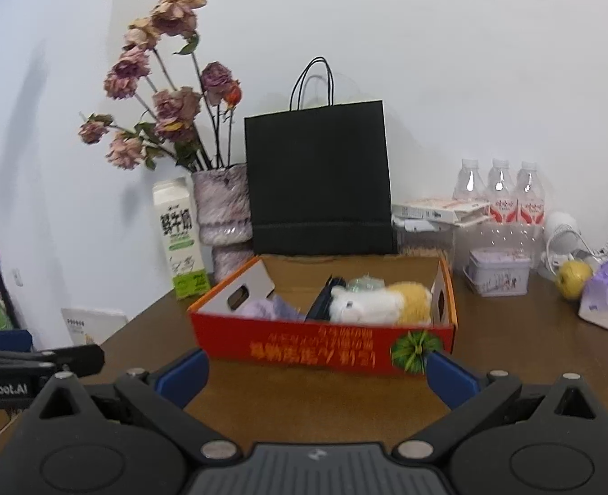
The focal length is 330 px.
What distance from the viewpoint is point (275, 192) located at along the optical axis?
0.598 meters

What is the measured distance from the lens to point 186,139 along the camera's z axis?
0.550 m

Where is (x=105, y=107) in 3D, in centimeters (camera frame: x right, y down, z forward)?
(-56.8, -41.0, 77.8)

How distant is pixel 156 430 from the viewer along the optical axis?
60 millimetres

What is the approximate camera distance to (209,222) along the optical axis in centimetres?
62.9

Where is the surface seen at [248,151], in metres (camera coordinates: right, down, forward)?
(-0.103, -0.177, 0.592)

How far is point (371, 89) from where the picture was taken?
0.602 meters

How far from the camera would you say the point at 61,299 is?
108.3 centimetres

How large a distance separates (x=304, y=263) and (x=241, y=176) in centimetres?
20.4

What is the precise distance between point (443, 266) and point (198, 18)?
0.765m

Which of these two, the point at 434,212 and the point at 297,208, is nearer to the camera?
the point at 434,212

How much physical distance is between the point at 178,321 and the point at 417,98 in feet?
2.004

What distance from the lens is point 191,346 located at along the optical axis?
471 mm

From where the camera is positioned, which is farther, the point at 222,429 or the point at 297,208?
the point at 297,208

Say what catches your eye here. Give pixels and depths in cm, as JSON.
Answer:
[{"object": "dark pouch", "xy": [322, 304], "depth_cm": 41.1}, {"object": "black paper bag", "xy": [318, 177], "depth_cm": 56.7}, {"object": "milk carton", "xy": [181, 240], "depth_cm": 63.1}, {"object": "apple", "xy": [574, 279], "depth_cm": 41.5}, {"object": "red cardboard box", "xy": [318, 346], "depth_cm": 37.0}, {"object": "white-and-yellow plush toy", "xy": [381, 304], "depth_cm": 35.9}]

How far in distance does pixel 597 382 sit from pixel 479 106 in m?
0.525

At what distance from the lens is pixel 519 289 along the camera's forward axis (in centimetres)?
49.6

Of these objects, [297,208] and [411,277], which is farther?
[297,208]
